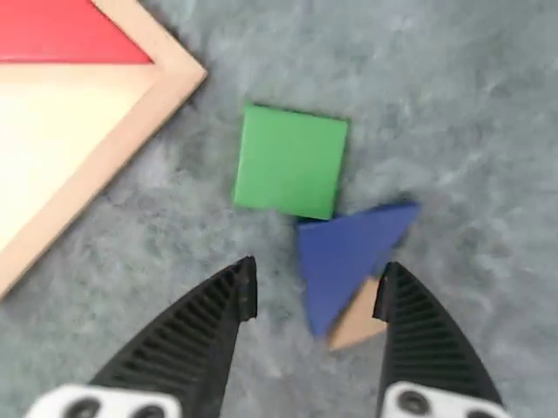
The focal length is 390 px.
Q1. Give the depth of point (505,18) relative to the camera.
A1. Roughly 14.5 centimetres.

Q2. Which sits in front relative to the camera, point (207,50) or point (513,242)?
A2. Point (207,50).

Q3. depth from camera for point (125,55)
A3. Roughly 12.3 centimetres.

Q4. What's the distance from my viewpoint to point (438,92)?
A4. Roughly 14.8 centimetres.

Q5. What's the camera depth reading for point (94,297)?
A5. Roughly 15.0 centimetres.

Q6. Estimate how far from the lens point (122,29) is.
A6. Roughly 12.2 centimetres.

